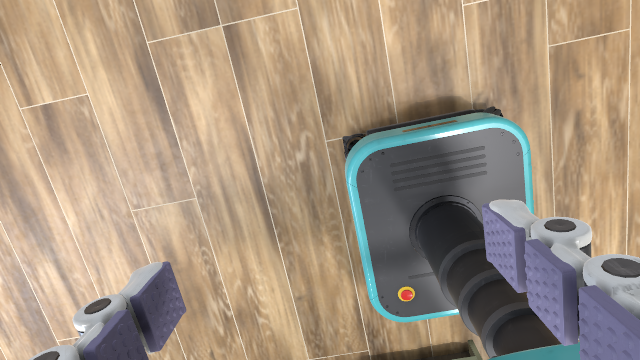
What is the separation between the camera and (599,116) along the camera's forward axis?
3.884ft

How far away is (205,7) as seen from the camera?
3.678 feet

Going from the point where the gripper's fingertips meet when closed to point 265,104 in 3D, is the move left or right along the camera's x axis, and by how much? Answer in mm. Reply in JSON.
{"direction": "left", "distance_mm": 170}

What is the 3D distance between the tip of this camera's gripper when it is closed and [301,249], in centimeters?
121.0

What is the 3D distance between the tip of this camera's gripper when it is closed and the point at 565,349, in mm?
463

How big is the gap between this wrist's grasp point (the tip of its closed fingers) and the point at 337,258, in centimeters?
122.2

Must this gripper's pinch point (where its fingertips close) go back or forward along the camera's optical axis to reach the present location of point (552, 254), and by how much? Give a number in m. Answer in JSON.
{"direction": "back", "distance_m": 0.046}

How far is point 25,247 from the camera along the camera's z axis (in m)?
1.359

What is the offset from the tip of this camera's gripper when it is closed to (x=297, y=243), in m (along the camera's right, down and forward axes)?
(-0.079, 0.187, 1.184)

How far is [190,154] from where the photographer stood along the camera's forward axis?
1.248 m

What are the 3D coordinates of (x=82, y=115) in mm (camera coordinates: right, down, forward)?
(-743, -202, 1220)

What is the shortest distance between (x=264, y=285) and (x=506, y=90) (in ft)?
3.325

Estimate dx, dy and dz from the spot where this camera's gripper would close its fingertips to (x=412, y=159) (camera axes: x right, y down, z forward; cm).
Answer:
(23.3, -8.2, 84.5)

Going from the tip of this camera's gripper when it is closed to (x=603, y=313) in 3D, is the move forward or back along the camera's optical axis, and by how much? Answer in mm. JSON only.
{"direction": "back", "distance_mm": 67}

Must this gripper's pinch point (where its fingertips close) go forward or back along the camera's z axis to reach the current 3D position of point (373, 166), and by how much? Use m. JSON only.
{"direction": "forward", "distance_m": 0.853}

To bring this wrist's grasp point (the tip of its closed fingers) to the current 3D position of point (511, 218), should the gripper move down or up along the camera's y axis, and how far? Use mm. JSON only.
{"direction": "up", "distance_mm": 18}

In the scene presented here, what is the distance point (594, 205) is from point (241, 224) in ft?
3.802

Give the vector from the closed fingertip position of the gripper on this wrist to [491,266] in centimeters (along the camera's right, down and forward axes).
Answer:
(31.4, 13.0, 57.4)

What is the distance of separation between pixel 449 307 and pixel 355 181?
1.527 feet

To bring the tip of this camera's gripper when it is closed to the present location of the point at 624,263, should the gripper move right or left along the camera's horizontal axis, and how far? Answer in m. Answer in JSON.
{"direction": "right", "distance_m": 0.067}
